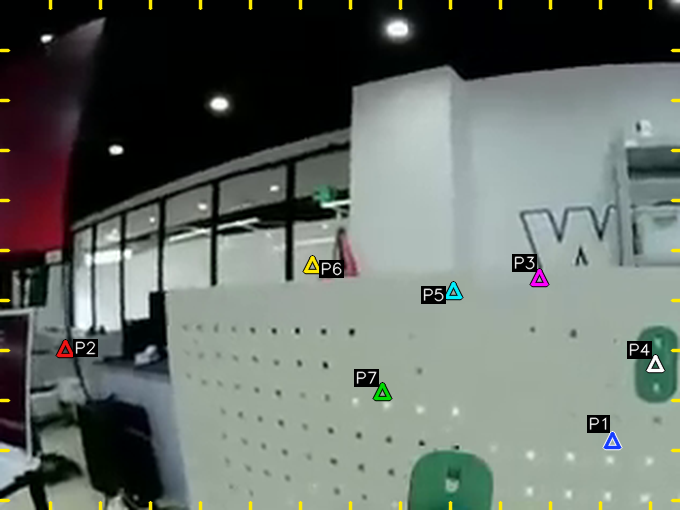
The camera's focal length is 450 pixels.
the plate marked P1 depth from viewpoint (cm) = 21.5
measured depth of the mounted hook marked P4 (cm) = 20.5
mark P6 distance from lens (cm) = 391.3
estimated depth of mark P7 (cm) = 30.7
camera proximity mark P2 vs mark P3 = mark P3
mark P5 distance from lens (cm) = 28.1
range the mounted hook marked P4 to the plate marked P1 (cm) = 5.4
